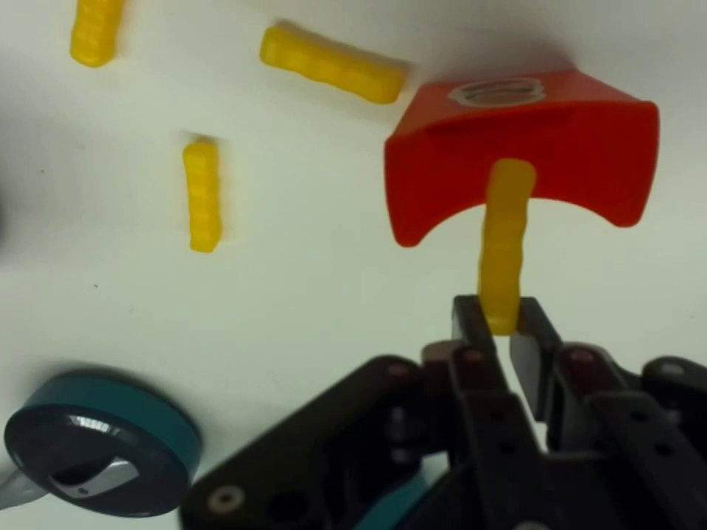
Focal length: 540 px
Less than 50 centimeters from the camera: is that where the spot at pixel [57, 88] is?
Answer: yes
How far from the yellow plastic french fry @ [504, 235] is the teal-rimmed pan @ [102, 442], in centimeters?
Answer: approx. 27.6 centimeters
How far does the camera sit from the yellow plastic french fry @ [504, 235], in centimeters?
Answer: approx. 15.4 centimeters
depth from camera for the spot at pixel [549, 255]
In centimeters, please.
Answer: approx. 24.8 centimeters
